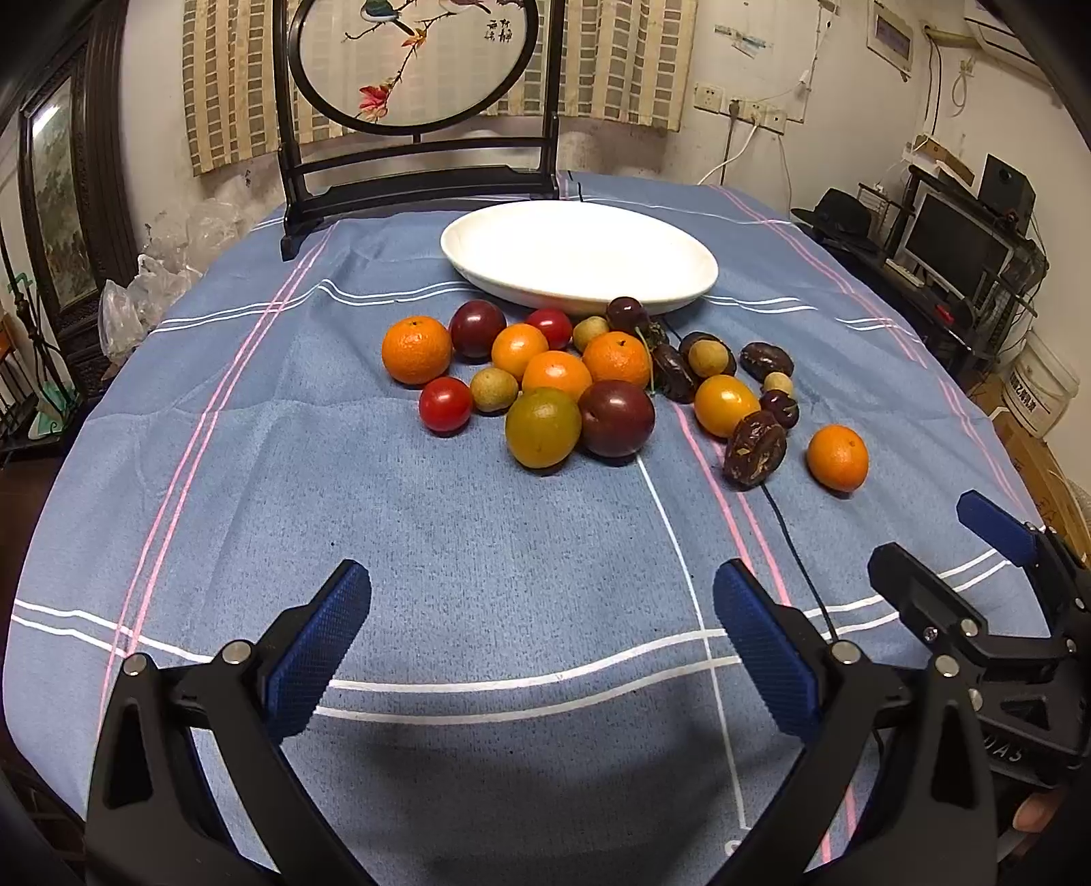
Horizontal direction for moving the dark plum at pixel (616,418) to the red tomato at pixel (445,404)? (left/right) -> left
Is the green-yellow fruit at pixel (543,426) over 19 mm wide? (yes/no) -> Yes
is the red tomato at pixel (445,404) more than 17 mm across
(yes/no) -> Yes
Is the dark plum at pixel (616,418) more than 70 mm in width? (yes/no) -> No
